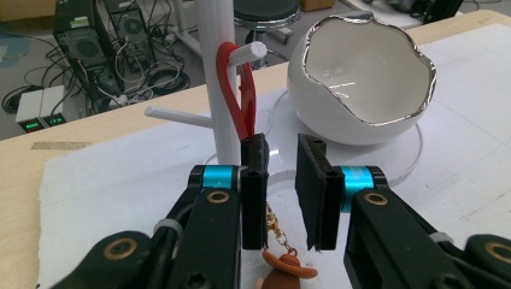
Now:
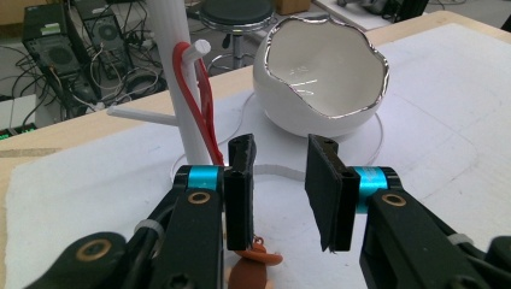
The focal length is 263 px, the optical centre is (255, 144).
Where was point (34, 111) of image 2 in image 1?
[61, 101]
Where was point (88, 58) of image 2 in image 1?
[113, 51]
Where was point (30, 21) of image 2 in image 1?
[61, 13]
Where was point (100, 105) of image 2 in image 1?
[123, 97]
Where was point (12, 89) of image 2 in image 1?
[42, 80]
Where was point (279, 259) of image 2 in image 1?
[313, 273]
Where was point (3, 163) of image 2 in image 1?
[36, 154]
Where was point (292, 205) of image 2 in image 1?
hidden
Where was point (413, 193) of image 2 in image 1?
[456, 208]
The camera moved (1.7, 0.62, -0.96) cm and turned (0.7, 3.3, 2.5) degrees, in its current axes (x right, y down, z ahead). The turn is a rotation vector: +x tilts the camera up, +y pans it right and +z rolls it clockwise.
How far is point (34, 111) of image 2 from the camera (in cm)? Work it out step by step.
Match in image 1: (61, 101)
Lens distortion: small
With the camera's turn undone = (61, 101) rotated by (-0.7, -3.3, -2.5) degrees = (35, 112)
Parallax in x = 35 - 34 = 1 px, too small to triangulate
Depth: about 112.3 cm
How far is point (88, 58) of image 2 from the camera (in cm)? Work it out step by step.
Match in image 1: (113, 51)
Lens distortion: small
With the camera's turn undone = (113, 51) rotated by (-0.7, -3.3, -2.5) degrees = (89, 58)
Parallax in x = 89 - 88 = 1 px, too small to triangulate
Depth: about 136.9 cm
